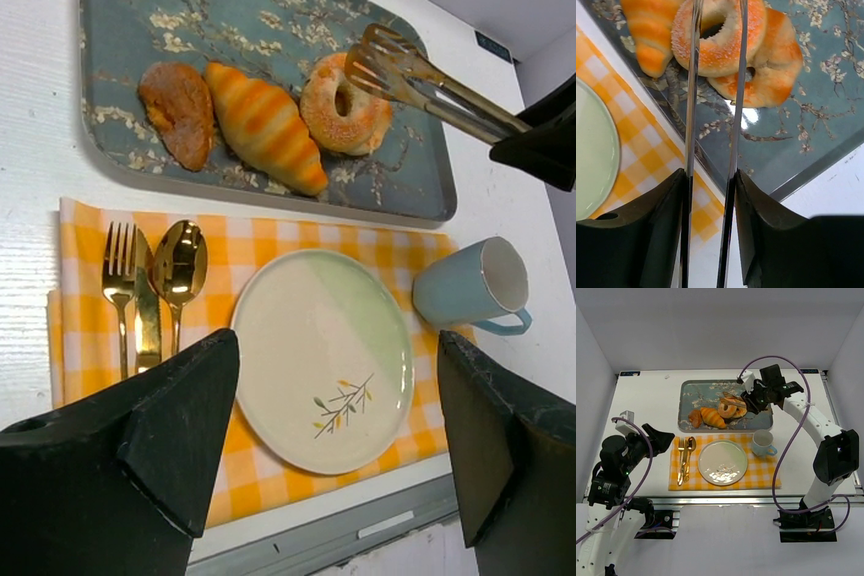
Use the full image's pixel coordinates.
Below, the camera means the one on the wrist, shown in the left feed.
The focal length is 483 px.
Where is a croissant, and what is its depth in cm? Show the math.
Position in the image: (266, 122)
Opposite edges: (232, 66), (296, 192)
Apparent size = √((296 − 232)² + (192 − 66)²) = 141 px
True size ≈ 12.9 cm
Depth = focal length × true size / apparent size = 483 × 12.9 / 141 = 44.2 cm
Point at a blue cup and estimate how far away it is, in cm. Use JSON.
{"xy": [479, 284], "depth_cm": 47.9}
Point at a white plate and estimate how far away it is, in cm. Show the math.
Position in the image: (320, 355)
Opposite edges: (314, 249), (333, 475)
Apparent size = √((333 − 314)² + (475 − 249)²) = 227 px
True size ≈ 21.1 cm
Depth = focal length × true size / apparent size = 483 × 21.1 / 227 = 44.9 cm
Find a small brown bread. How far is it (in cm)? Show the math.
Position in the image: (175, 107)
Opposite edges: (158, 63), (206, 159)
Apparent size = √((206 − 158)² + (159 − 63)²) = 107 px
True size ≈ 9.1 cm
Depth = focal length × true size / apparent size = 483 × 9.1 / 107 = 41.1 cm
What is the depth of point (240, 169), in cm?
46.0
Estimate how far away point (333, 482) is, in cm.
43.2
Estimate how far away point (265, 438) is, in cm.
39.4
